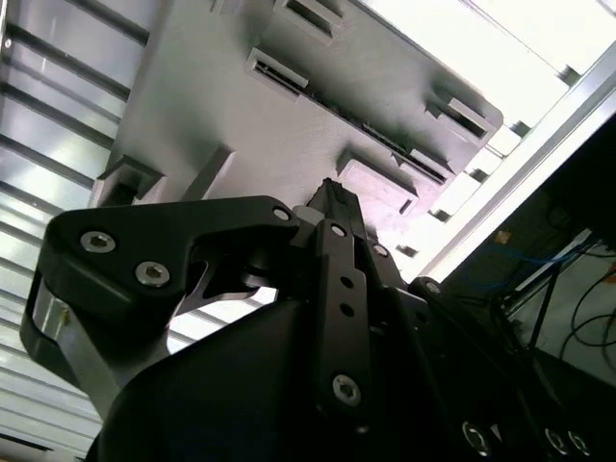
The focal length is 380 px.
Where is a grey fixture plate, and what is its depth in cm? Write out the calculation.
Pixel: (204, 95)
Edge pixels: (136, 83), (492, 132)
Apparent size = √((492 − 136)² + (132 − 83)²) = 359 px
Actual size ≈ 22.4 cm
Depth = focal length × actual size / apparent size = 380 × 22.4 / 359 = 23.7 cm
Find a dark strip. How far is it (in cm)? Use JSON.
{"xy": [80, 67], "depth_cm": 24.4}
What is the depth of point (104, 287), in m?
0.070
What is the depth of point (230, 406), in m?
0.062
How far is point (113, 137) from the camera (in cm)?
26.8
